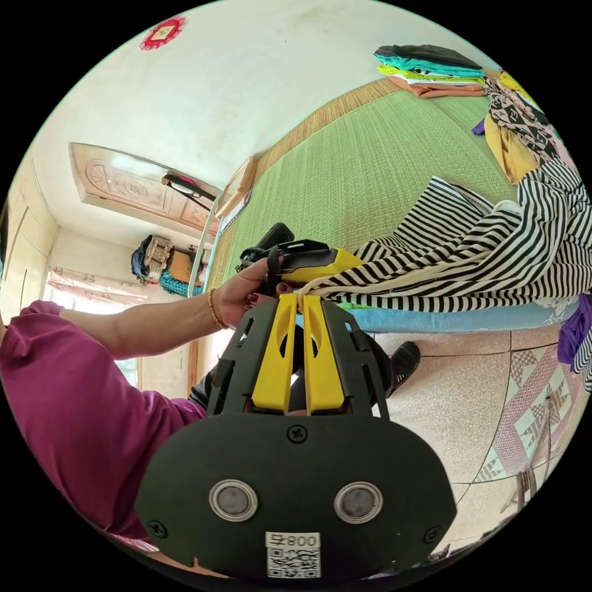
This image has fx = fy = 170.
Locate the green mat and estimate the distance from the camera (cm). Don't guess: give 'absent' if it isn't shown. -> (345, 166), 35.6 cm
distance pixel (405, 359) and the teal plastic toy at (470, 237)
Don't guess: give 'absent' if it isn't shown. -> absent
